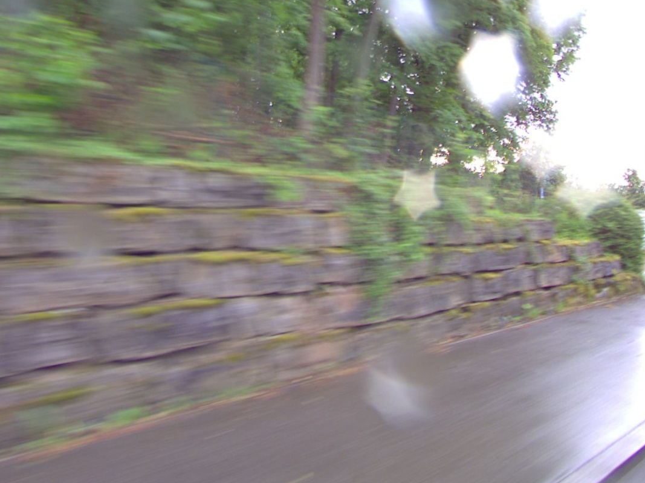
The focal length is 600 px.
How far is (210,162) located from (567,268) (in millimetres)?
7186

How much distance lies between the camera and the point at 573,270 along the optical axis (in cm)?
1069

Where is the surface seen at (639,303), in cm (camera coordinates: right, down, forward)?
(515, 96, 1055)

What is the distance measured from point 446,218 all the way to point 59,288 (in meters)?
5.05

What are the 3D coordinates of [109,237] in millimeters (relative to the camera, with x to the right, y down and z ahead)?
(-1564, -25, 4259)

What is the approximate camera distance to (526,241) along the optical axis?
30.4 feet

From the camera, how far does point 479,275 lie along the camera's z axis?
807 cm

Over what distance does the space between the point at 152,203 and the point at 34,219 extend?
3.32 feet

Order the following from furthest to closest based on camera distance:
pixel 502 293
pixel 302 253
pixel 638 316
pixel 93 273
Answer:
1. pixel 638 316
2. pixel 502 293
3. pixel 302 253
4. pixel 93 273

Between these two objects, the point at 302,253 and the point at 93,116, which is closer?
the point at 93,116

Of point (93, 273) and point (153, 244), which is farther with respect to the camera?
point (153, 244)

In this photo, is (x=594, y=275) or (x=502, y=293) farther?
(x=594, y=275)

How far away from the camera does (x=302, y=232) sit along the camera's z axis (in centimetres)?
577

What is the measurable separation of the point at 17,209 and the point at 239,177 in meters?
1.91

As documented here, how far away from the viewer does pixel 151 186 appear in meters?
4.60

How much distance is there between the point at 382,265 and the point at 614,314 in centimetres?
460

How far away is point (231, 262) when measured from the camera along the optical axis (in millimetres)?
5000

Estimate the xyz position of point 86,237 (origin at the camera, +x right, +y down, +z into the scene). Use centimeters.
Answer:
(-167, -3, 411)

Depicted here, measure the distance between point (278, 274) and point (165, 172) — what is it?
1328mm

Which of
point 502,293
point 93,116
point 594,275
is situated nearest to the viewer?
point 93,116

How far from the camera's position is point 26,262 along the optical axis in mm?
3735

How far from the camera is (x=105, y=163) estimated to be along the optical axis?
435cm

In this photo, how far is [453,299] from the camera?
755cm
